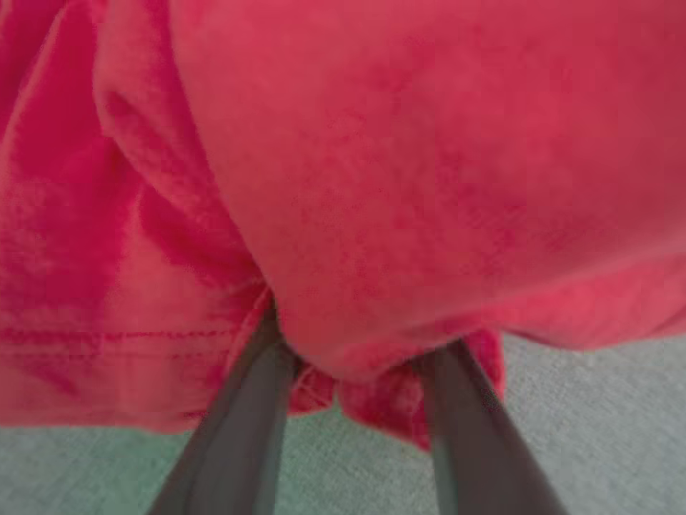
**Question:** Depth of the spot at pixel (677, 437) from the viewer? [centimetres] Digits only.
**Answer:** 9.2

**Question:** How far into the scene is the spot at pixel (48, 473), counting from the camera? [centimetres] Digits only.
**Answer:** 8.4

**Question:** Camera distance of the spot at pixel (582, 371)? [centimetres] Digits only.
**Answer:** 9.1

